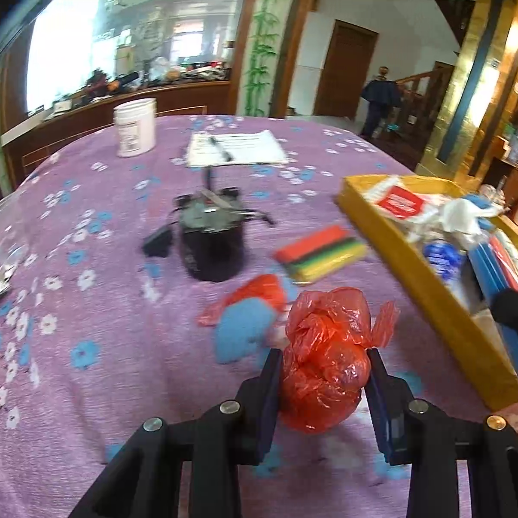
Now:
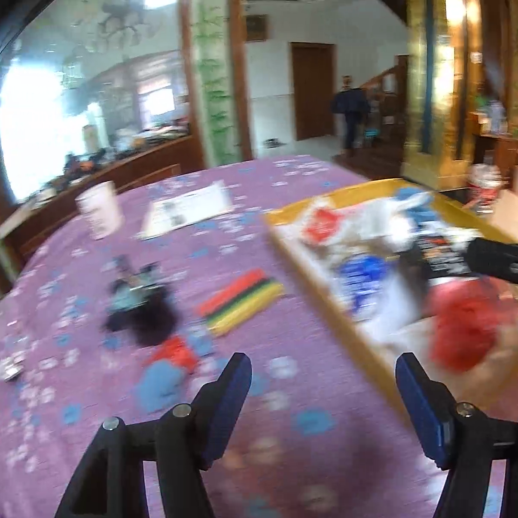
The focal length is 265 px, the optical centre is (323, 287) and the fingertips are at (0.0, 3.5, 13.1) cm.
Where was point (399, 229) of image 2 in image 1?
[476, 230]
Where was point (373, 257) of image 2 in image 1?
[450, 245]
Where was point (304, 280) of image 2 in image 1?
[394, 249]
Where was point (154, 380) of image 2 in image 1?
[239, 321]
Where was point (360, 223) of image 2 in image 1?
[443, 214]
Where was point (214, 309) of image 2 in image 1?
[301, 255]
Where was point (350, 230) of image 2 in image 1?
[434, 216]
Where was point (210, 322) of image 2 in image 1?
[294, 268]
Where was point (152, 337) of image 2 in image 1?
[213, 272]
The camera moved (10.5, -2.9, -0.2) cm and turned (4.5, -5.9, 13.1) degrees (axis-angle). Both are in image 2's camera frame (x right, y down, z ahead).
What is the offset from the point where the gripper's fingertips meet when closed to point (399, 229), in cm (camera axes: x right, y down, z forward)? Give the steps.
In image 1: (476, 230)
Lens distortion: too large to triangulate
Depth by eye ≈ 24.8 cm
Right of the camera ≈ 7.4 cm
Down from the camera ≈ -5.7 cm
From the fingertips = (right, down, depth) - fingertips = (7.4, -5.7, 24.8) - (0.0, 3.5, 13.1) = (7.4, -9.2, 11.7) cm
Would the fingertips close on that exact spot? no
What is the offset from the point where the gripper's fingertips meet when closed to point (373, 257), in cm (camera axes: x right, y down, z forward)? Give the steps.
In image 1: (450, 245)
Lens distortion: too large to triangulate
Depth by eye ≈ 25.5 cm
Right of the camera = (x - centre x) · depth / focal length = (373 - 323) · 25.5 / 265 = 4.8 cm
Down from the camera = (y - centre y) · depth / focal length = (257 - 287) · 25.5 / 265 = -2.9 cm
From the fingertips = (right, down, depth) - fingertips = (4.8, -2.9, 25.5) - (0.0, 3.5, 13.1) = (4.8, -6.4, 12.4) cm
Would the fingertips close on that exact spot? no
